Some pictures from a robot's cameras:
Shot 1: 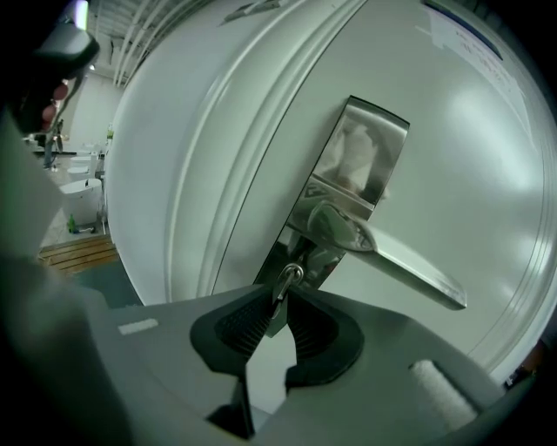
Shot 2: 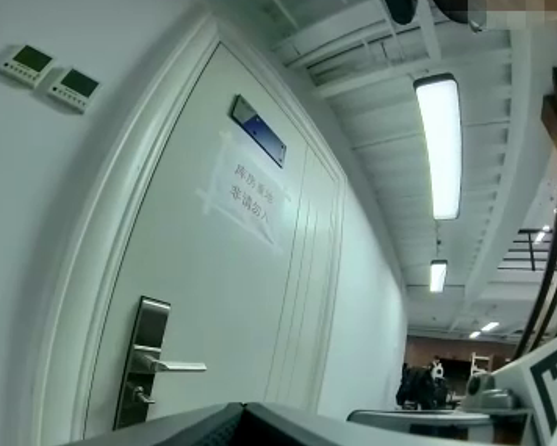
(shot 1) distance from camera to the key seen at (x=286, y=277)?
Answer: 0.140 meters
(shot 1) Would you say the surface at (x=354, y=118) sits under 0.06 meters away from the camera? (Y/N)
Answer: N
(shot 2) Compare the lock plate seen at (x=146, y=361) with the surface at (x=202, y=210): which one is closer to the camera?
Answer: The lock plate seen at (x=146, y=361)
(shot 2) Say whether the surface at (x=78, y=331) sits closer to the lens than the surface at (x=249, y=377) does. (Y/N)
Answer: Y
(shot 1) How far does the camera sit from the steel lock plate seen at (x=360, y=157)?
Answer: 0.097 meters
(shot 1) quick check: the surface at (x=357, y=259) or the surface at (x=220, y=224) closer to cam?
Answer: The surface at (x=357, y=259)
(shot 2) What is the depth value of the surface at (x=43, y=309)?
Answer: 0.247 meters
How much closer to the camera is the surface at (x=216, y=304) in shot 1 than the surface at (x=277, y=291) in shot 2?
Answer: 0.718 meters
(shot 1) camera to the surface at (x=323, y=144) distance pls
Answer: 0.113 meters
